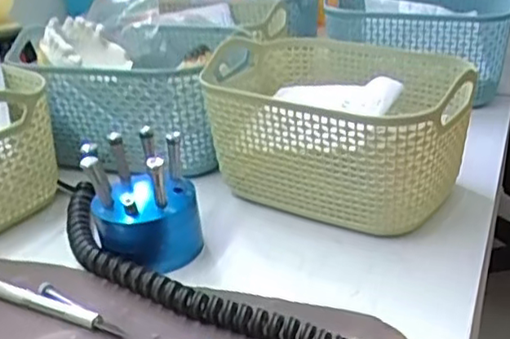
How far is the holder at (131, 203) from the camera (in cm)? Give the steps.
Endpoints: (145, 125), (176, 270)
True span ≈ 8.6 cm
Apparent span = √((176 − 145)² + (270 − 125)²) = 148 px
Focal length ≈ 640 px
Distance = focal length × true span / apparent span = 640 × 8.6 / 148 = 37.2 cm
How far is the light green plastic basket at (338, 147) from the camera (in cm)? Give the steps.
Endpoints: (205, 113), (472, 113)
True span ≈ 17.9 cm
Apparent span = 472 − 205 = 267 px
Distance = focal length × true span / apparent span = 640 × 17.9 / 267 = 42.9 cm
